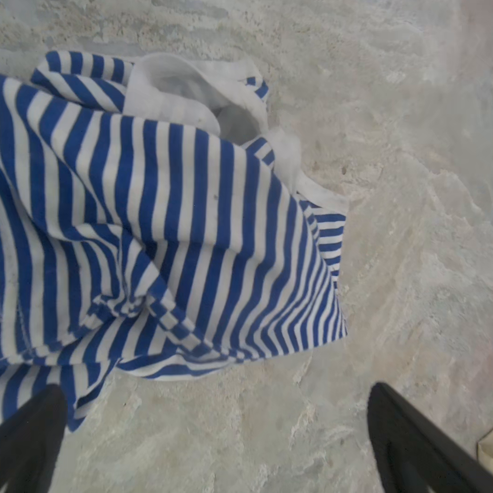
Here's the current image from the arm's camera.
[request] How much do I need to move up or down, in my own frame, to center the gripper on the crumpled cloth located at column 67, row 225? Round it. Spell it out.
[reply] Three centimetres up.
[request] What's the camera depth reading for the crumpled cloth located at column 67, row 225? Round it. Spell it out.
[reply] Eleven centimetres.
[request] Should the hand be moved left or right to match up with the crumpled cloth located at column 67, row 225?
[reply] Left.
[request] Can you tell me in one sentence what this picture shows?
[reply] A crumpled blue and white striped piece of fabric, possibly a garment, lies on a mottled grey-beige surface, with two dark gripper fingers visible at the bottom.
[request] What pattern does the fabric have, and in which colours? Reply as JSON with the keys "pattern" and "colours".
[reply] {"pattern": "stripes", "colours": ["blue", "white"]}
